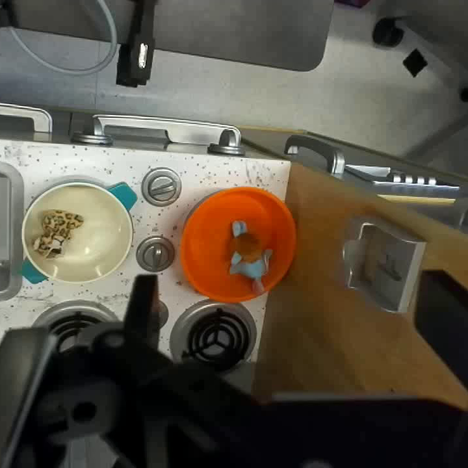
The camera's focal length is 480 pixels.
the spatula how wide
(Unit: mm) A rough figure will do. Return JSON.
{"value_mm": null}
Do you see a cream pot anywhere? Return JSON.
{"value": true}
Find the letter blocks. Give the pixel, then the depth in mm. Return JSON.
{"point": null, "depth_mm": null}
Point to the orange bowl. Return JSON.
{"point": [208, 237]}
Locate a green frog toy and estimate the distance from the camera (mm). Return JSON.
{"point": null, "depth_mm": null}
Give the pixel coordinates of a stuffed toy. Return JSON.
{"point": [249, 253]}
